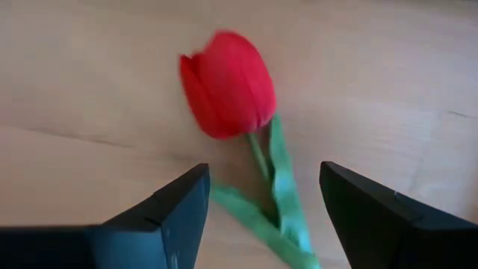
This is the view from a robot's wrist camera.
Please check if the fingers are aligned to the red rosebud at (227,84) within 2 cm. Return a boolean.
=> false
